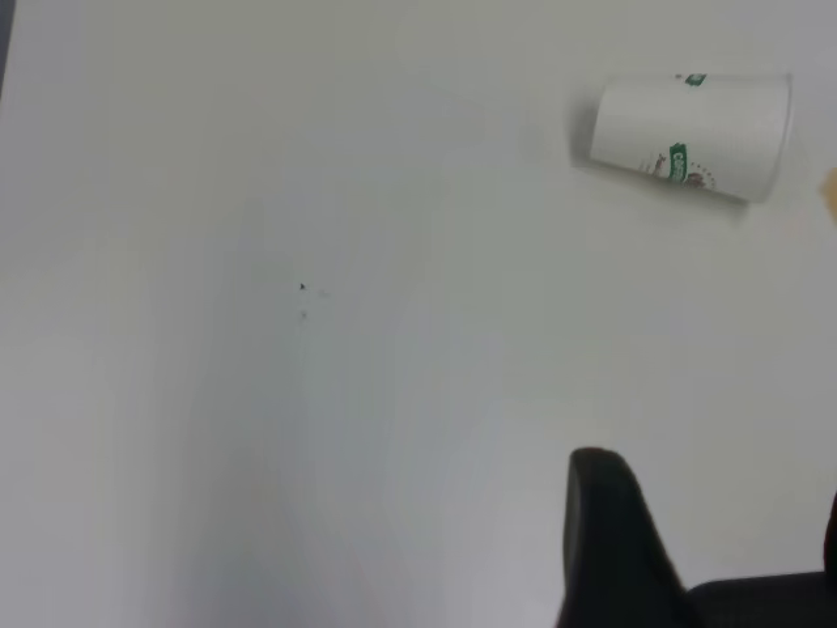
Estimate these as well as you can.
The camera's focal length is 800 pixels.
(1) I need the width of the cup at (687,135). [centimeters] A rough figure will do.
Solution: 7 centimeters.
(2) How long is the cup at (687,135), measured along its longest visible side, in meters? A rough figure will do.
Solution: 0.12 meters.
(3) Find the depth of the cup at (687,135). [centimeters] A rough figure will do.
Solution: 52 centimeters.
